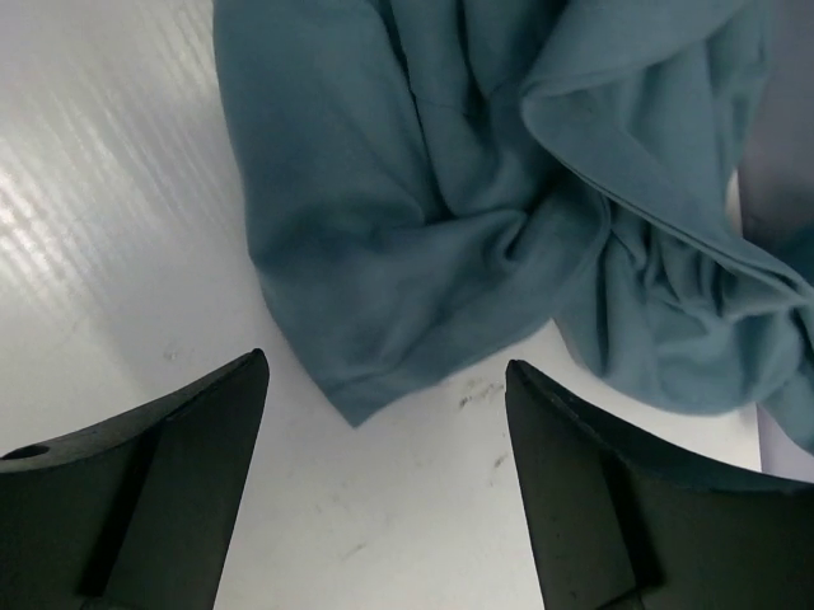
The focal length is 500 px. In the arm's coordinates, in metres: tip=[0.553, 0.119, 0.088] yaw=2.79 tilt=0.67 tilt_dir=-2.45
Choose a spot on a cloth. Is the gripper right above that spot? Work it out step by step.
Cloth: at (473, 172)
Where the gripper would land: (338, 309)
Error right in the picture ≈ 0.052 m
Error up in the picture ≈ 0.054 m
Picture right, in the arm's axes = (cos(yaw), sin(yaw)) = (cos(2.79), sin(2.79)) = (-0.939, 0.344)
Picture up, in the arm's axes = (-sin(yaw), cos(yaw)) = (-0.344, -0.939)
Move = error right × picture right + error up × picture up = 0.052 × (-0.939, 0.344) + 0.054 × (-0.344, -0.939) = (-0.067, -0.033) m
New position = tip + move = (0.553, 0.119) + (-0.067, -0.033) = (0.486, 0.086) m
Length of the move = √((-0.067)² + (-0.033)²) = 0.075 m
Lined up (within 0.02 m)? 0.075 ≥ 0.02, so no
